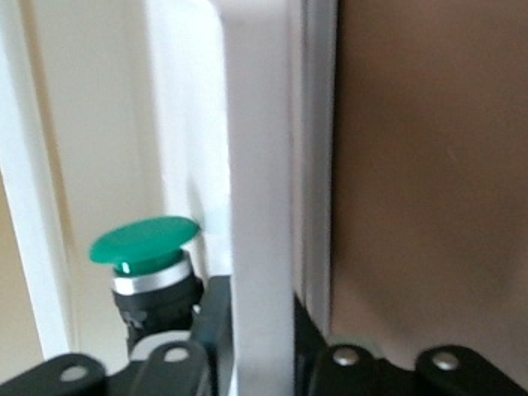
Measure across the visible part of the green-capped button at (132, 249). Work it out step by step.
True size ~ 3.4 cm
Edges: (90, 259), (194, 236)
Apparent size = sqrt((194 - 90)**2 + (259 - 236)**2) = 107 px
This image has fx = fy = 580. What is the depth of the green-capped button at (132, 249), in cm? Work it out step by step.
Distance = focal length * true size / apparent size = 580 * 3.4 / 107 = 18.4 cm
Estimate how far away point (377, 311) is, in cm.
29.3
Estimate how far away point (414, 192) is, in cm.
24.4
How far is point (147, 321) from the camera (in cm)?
18.1
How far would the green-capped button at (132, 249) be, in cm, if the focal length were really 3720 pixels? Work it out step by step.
Distance = focal length * true size / apparent size = 3720 * 3.4 / 107 = 118.2 cm
